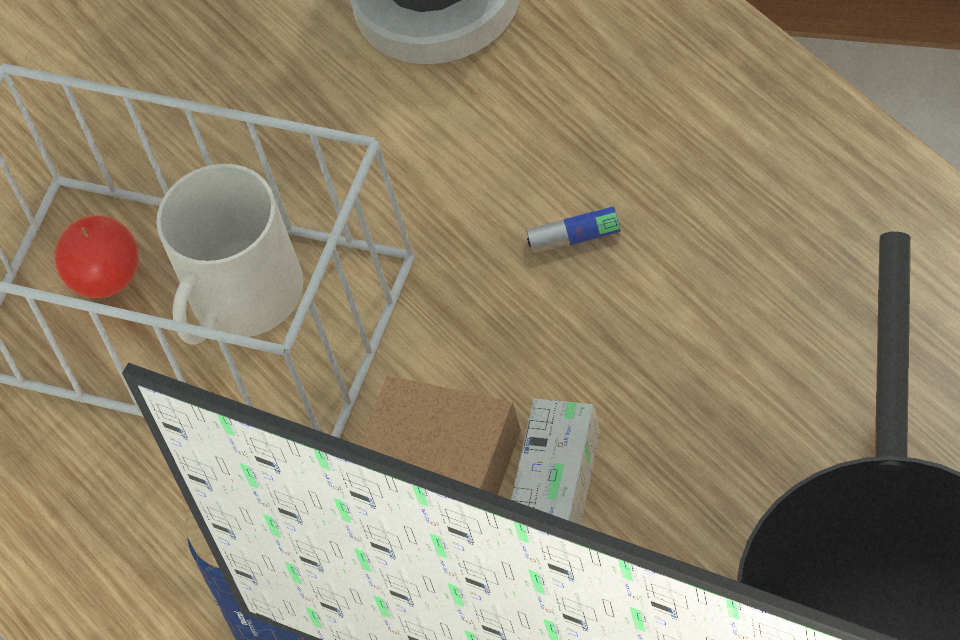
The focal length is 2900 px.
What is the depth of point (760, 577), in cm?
200.1
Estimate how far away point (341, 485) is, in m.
1.70
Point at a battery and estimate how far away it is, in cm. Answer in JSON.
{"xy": [573, 230], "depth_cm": 222.8}
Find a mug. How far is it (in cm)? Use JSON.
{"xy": [222, 229], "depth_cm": 227.2}
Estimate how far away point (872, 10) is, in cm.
328.5
